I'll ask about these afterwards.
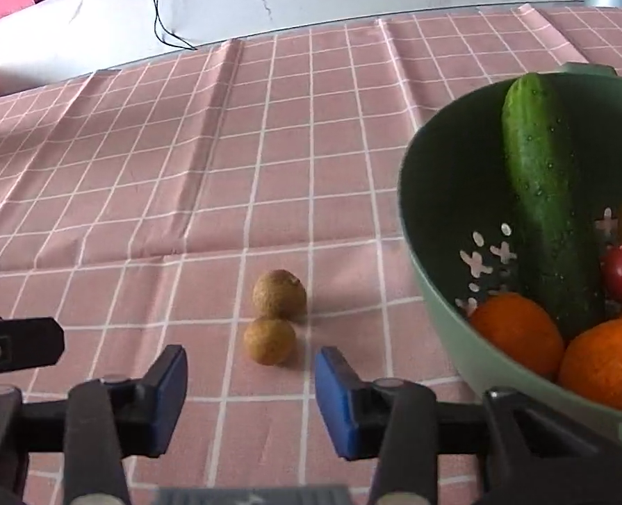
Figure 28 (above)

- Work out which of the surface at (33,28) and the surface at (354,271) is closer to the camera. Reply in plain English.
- Of the surface at (33,28) and the surface at (354,271), the lower depth value goes to the surface at (354,271).
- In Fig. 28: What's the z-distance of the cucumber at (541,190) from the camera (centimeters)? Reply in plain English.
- Relative to the camera, the cucumber at (541,190) sits at a depth of 20.8 cm.
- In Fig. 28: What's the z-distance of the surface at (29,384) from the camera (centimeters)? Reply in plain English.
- Seen from the camera, the surface at (29,384) lies at a depth of 25.6 cm.
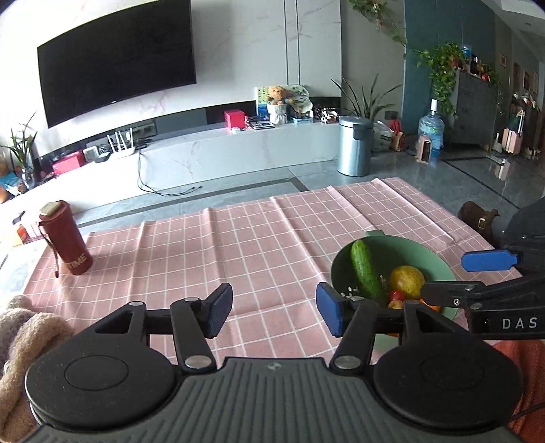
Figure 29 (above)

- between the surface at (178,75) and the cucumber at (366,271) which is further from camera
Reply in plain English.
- Of the two, the surface at (178,75) and the cucumber at (366,271), the farther is the surface at (178,75).
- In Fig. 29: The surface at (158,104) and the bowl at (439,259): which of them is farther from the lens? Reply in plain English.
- Seen from the camera, of the surface at (158,104) and the bowl at (439,259) the further one is the surface at (158,104).
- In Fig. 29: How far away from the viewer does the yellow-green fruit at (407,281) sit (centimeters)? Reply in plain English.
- From the lens, the yellow-green fruit at (407,281) is about 33.6 cm away.
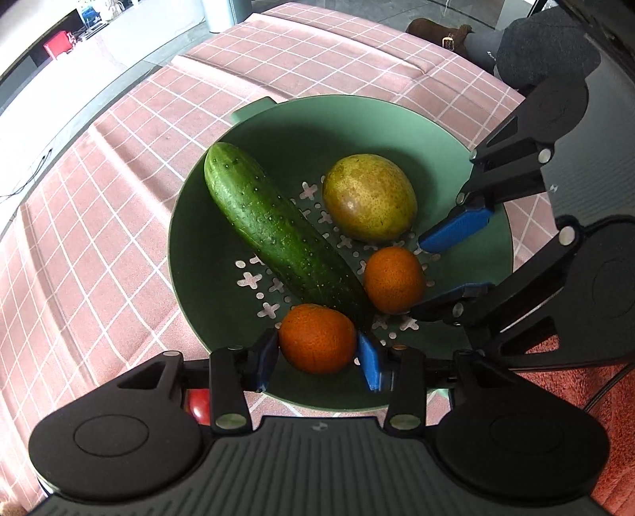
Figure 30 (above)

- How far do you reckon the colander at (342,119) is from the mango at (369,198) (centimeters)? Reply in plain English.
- From the colander at (342,119) to the mango at (369,198) it is 6.8 cm.
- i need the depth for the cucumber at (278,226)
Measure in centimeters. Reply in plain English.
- Relative to the camera, the cucumber at (278,226) sits at a depth of 16.3 cm.
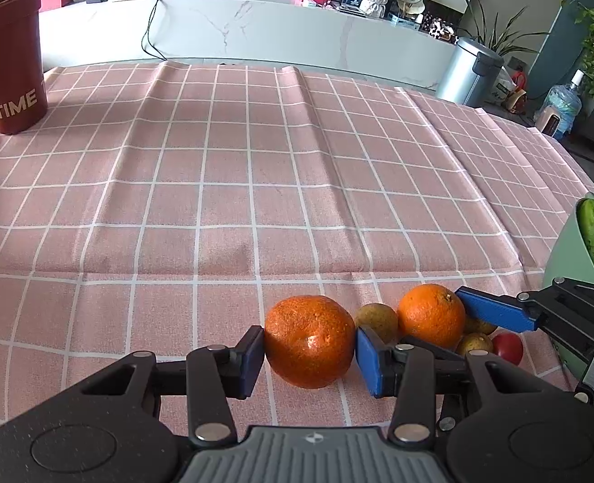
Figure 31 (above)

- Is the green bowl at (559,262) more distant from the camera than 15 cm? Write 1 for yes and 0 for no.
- 1
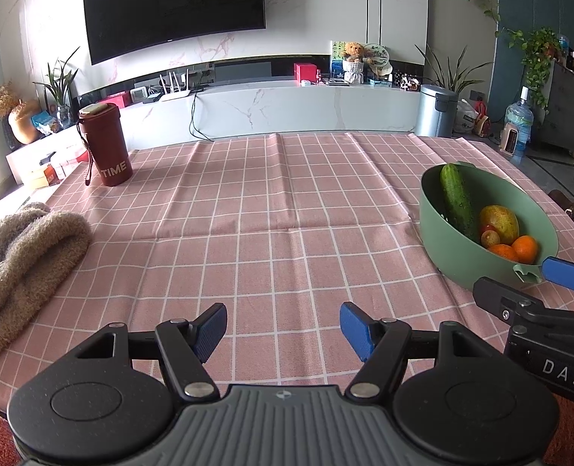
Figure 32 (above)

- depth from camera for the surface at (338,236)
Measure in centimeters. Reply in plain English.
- In camera coordinates, the surface at (338,236) has a depth of 34.7 cm.
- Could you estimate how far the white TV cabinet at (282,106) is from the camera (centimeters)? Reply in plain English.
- The white TV cabinet at (282,106) appears at a camera distance of 163.5 cm.
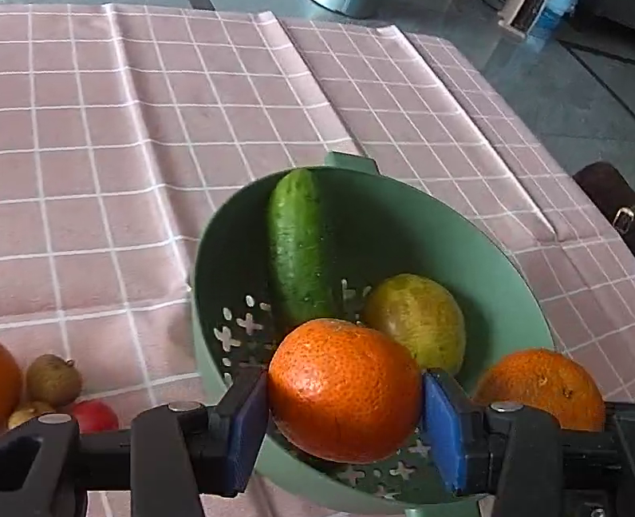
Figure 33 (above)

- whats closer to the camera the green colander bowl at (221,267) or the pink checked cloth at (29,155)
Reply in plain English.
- Looking at the green colander bowl at (221,267) and the pink checked cloth at (29,155), what sits nearer the lens is the green colander bowl.
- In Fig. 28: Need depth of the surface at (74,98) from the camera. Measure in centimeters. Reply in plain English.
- The distance between the lens and the surface at (74,98) is 52.6 cm.
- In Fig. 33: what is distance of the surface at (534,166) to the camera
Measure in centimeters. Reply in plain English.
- The depth of the surface at (534,166) is 60.0 cm.
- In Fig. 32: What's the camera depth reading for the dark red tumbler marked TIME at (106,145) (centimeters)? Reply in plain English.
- The depth of the dark red tumbler marked TIME at (106,145) is 43.1 cm.
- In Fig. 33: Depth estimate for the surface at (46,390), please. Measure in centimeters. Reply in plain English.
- The range from the camera to the surface at (46,390) is 25.6 cm.
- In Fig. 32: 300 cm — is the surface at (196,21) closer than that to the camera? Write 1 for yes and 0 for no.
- 1
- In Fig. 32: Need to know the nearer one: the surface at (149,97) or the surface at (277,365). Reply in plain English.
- Measured from the camera, the closer of the surface at (149,97) and the surface at (277,365) is the surface at (277,365).
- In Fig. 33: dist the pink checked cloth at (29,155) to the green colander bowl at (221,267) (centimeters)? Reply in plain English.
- From the pink checked cloth at (29,155) to the green colander bowl at (221,267) it is 17.9 cm.
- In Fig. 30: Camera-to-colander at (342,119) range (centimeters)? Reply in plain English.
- In camera coordinates, the colander at (342,119) has a depth of 19.6 cm.
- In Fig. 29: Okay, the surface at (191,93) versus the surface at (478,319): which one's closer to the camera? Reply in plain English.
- Out of the surface at (191,93) and the surface at (478,319), closest to the camera is the surface at (478,319).
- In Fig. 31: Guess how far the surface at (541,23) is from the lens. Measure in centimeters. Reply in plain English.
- Seen from the camera, the surface at (541,23) lies at a depth of 151.0 cm.
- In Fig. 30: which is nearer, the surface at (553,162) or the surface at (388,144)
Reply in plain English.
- Comparing the surface at (553,162) and the surface at (388,144), the smaller distance from the camera belongs to the surface at (553,162).
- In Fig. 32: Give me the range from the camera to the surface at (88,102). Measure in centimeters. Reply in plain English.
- The camera is separated from the surface at (88,102) by 161.1 cm.
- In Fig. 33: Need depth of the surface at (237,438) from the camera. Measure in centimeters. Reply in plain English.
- The photo places the surface at (237,438) at a depth of 11.0 cm.
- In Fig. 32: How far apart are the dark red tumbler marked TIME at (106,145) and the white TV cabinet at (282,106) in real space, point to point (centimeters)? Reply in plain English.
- The Euclidean distance from the dark red tumbler marked TIME at (106,145) to the white TV cabinet at (282,106) measures 139.1 cm.
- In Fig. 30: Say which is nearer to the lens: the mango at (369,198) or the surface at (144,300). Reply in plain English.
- Weighing the mango at (369,198) against the surface at (144,300) for camera distance, the nearer is the mango at (369,198).
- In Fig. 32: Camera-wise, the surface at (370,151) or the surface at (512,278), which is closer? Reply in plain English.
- Of the surface at (370,151) and the surface at (512,278), the camera is closer to the surface at (512,278).
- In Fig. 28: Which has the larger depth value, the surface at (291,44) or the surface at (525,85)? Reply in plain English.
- Between the surface at (291,44) and the surface at (525,85), the object deeper in the scene is the surface at (291,44).
